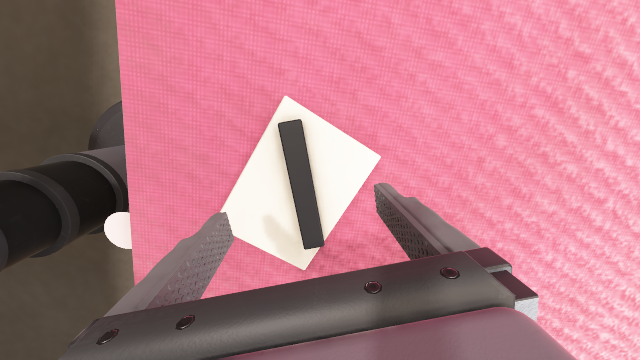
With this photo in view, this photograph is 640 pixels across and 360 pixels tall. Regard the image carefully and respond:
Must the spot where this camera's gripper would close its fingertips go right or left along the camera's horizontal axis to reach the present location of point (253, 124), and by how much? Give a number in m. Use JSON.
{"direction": "left", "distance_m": 0.050}

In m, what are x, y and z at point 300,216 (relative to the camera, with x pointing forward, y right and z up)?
(0.240, -0.019, -0.036)

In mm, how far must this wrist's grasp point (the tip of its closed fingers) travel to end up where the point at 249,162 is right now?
86

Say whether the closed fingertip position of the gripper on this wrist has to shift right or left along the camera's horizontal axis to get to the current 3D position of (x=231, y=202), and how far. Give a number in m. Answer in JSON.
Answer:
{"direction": "left", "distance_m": 0.076}

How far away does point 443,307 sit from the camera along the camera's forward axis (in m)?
0.055

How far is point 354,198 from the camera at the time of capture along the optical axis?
0.254 metres

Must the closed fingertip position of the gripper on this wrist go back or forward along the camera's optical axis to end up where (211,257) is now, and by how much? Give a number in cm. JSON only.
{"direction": "back", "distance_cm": 3.9}

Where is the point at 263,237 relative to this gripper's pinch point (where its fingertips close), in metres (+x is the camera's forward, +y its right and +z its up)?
(0.072, -0.047, -0.036)

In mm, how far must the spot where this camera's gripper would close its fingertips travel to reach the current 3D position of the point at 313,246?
79

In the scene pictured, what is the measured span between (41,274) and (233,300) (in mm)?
1626

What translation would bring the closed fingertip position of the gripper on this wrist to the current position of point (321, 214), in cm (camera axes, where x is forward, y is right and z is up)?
(6.9, 1.4, -1.1)

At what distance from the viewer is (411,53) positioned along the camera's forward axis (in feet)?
0.725

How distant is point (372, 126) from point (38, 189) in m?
0.491

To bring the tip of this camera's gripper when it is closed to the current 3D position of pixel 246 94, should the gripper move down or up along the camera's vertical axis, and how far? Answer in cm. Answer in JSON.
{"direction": "up", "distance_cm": 10.3}

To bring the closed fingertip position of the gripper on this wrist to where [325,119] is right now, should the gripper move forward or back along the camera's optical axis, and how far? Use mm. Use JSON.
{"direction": "forward", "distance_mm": 48}

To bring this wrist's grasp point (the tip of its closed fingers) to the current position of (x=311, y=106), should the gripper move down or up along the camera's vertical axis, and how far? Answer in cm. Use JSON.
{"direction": "up", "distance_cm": 9.4}

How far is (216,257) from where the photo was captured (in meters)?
0.152

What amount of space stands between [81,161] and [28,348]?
4.851ft

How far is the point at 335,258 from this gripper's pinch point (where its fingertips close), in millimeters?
112

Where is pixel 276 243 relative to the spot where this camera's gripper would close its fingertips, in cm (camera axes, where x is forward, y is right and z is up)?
(7.4, -3.3, -4.3)
